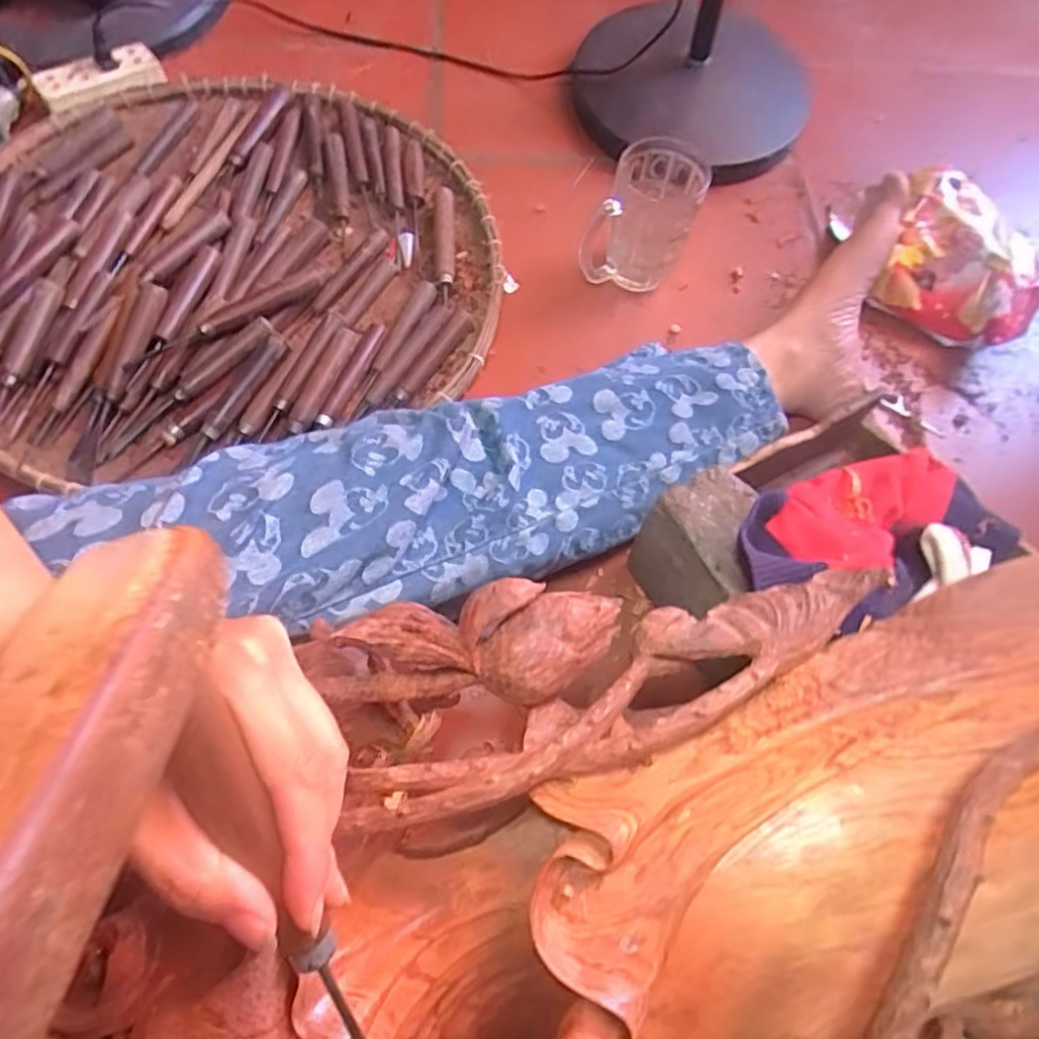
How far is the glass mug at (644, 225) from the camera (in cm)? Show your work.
Edge pixels: (670, 139), (600, 284)
Physical size ≈ 15.4 cm
Size in the image = √((670 − 600)² + (284 − 139)²) = 161 px
Focal length ≈ 660 px
Depth = focal length × physical size / size in the image = 660 × 15.4 / 161 = 63.1 cm
